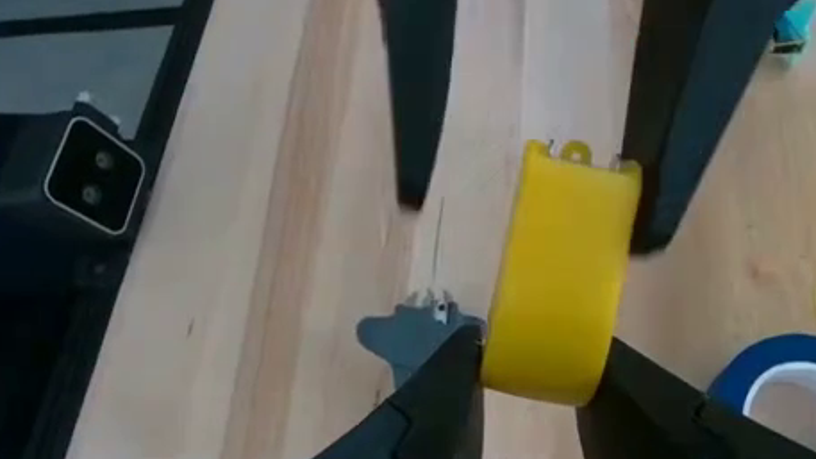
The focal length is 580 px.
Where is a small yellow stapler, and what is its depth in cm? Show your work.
Position in the image: (561, 270)
Opposite edges: (535, 399), (585, 164)
Span in the image = sqrt((585 - 535)^2 + (399 - 164)^2) = 240 px
Physical span: about 3.5 cm
Depth = focal length * physical span / span in the image = 580 * 3.5 / 240 = 8.5 cm
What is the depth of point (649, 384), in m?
0.082
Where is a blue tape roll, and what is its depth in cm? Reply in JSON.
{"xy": [813, 406], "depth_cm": 20.9}
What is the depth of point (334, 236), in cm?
26.7
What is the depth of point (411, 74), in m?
0.078
